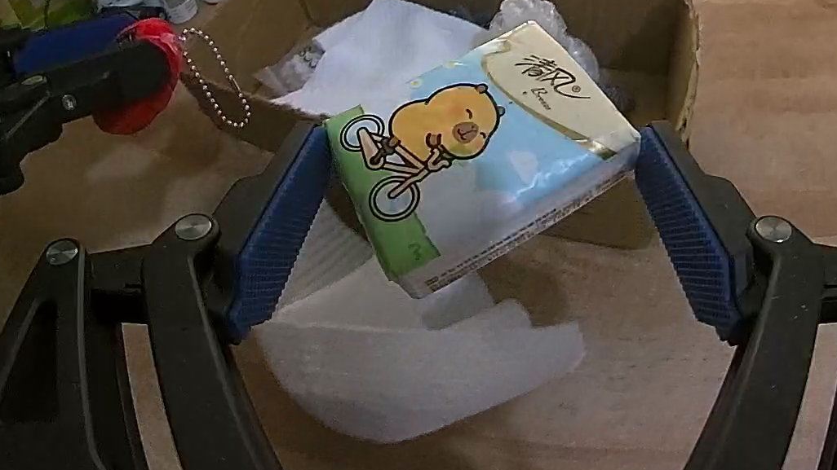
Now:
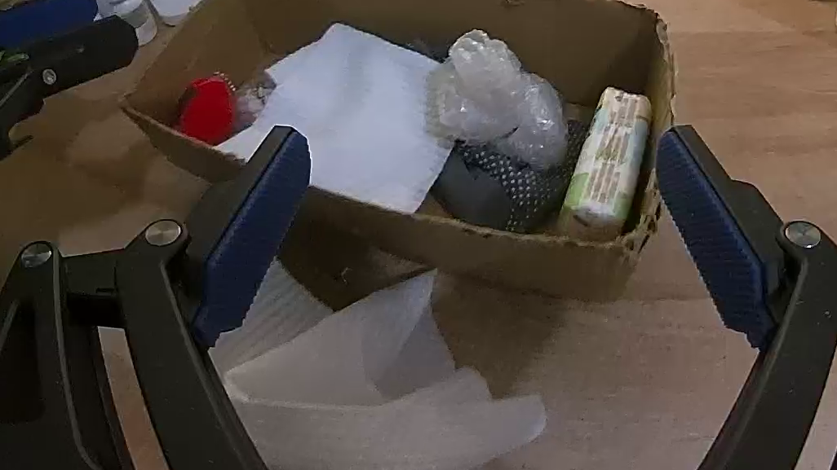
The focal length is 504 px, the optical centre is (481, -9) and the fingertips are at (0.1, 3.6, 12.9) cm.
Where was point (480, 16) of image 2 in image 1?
out of view
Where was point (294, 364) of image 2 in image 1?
[348, 296]
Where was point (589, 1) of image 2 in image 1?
out of view
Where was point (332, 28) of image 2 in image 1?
out of view
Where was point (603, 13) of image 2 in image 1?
out of view
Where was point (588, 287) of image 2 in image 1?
[621, 235]
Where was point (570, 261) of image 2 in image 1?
[604, 212]
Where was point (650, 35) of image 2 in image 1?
out of view
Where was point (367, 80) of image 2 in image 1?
[413, 43]
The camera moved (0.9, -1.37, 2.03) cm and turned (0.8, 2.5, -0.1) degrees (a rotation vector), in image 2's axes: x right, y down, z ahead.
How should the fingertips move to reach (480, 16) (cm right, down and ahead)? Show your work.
In image 1: out of view, so can't triangulate
Depth by eye: about 26.1 cm
Right of the camera = (x - centre x) * depth / focal length = (480 - 481) * 26.1 / 504 = -0.1 cm
Down from the camera = (y - centre y) * depth / focal length = (16 - (-9)) * 26.1 / 504 = 1.3 cm
From the fingertips = (right, down, depth) - fingertips = (-0.1, 1.3, 26.1) - (0.1, 3.6, 12.9) = (-0.2, -2.3, 13.2) cm
Between the fingers? no
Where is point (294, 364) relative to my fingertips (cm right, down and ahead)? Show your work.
In image 1: (348, 296)
Lens distortion: too large to triangulate
Depth by eye: about 13.3 cm
Right of the camera: about -6.7 cm
Down from the camera: about 13.3 cm
From the fingertips = (right, down, depth) - fingertips = (-6.7, 13.3, 13.3) - (0.1, 3.6, 12.9) = (-6.8, 9.7, 0.4) cm
Between the fingers? no
